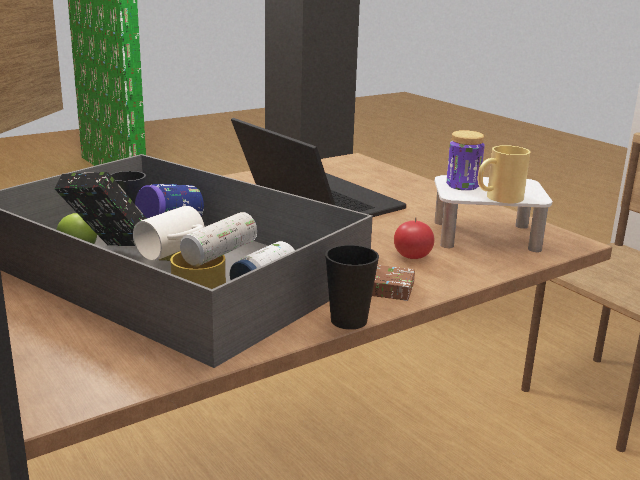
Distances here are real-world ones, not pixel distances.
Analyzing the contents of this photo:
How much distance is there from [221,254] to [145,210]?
298mm

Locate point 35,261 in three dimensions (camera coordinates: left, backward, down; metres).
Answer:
(0.479, -1.277, 0.036)

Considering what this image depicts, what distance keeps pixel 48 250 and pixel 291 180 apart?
586 millimetres

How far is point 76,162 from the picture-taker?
16.359 ft

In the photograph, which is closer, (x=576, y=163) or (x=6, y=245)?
(x=6, y=245)

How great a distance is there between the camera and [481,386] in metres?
2.602

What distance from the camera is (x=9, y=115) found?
5.717m

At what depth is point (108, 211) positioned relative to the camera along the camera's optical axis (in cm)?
134.0

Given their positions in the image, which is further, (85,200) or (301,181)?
(301,181)

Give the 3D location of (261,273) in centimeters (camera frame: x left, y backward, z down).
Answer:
(8.5, -110.6, 4.9)

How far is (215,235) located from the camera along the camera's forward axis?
1.204 metres

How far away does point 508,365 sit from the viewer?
2737 mm

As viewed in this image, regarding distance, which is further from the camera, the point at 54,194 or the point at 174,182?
the point at 174,182

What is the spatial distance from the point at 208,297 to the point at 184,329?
0.273 feet

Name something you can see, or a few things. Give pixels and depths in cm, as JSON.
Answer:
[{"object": "box", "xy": [101, 205], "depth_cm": 132.8}, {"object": "mug", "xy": [506, 174], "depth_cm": 144.7}]

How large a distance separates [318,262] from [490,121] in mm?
5581

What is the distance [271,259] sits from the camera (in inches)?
50.33

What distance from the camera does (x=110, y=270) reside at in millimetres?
1154
